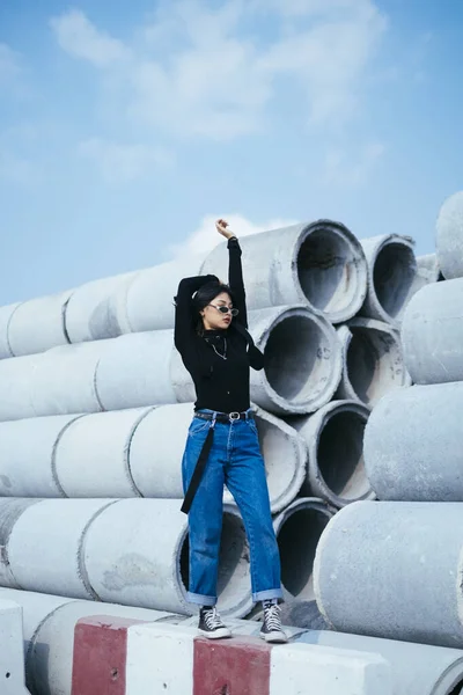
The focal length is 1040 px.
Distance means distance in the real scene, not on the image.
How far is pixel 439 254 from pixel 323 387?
1277 millimetres

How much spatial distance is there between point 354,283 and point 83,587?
8.41 feet

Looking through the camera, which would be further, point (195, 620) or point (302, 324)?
point (302, 324)

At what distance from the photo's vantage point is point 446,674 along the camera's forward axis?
4160 mm

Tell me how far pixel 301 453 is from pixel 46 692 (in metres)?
1.93

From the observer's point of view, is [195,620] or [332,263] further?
[332,263]

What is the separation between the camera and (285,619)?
225 inches

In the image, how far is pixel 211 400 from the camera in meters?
4.57

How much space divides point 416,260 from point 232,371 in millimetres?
3031

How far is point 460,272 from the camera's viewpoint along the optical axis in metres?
5.36

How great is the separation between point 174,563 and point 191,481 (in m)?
1.35

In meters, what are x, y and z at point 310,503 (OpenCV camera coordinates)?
(0.47, 0.92, 6.16)

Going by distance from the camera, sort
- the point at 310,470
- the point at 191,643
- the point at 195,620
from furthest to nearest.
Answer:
the point at 310,470 > the point at 195,620 > the point at 191,643

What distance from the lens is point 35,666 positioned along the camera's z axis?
588 cm

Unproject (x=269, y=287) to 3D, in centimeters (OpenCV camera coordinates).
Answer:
(23, -36, 632)

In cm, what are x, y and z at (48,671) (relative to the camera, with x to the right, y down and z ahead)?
(-101, 178, 575)

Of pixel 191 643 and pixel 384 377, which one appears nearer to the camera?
pixel 191 643

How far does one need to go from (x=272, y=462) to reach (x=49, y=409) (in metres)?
2.35

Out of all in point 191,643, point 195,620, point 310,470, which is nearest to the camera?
point 191,643

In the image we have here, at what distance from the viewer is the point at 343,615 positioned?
4914 millimetres

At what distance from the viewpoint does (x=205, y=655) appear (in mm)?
4270

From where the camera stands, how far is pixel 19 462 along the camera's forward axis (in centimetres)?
754

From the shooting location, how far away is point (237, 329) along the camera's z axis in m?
4.79
